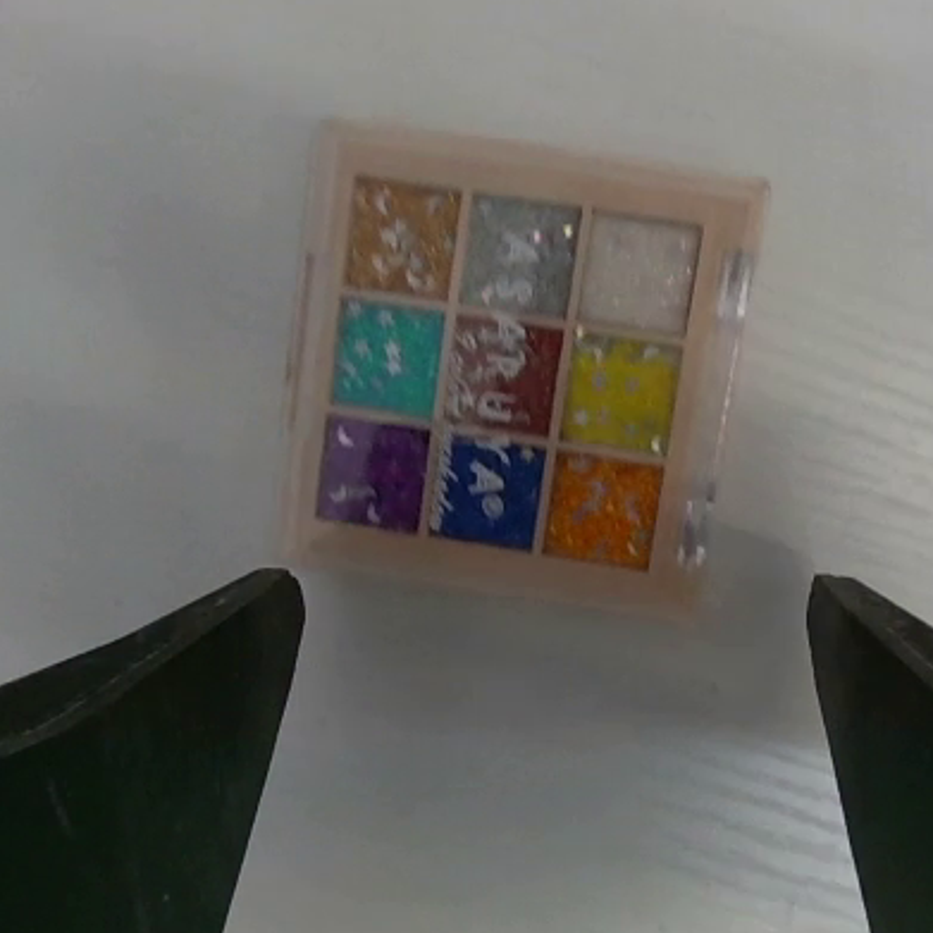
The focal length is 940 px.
1. Determine the physical width of the pink-cased nine-colour glitter palette at <518, 375>. Give it in mm. Leave out the unit.
73
2. depth of the pink-cased nine-colour glitter palette at <518, 375>
Give it in mm. Leave out the unit.
154
